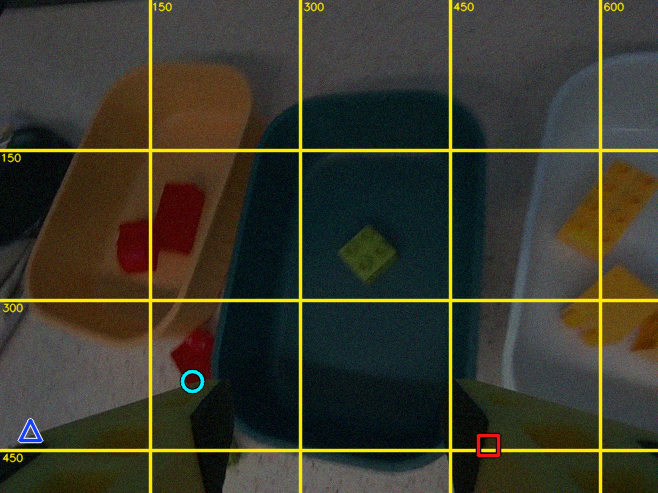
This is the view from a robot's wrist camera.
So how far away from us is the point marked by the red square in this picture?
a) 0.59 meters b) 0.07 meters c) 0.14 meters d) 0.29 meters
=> b
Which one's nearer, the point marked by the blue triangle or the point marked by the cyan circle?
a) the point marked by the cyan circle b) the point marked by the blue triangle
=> a
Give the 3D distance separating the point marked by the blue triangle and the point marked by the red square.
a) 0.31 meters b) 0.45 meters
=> b
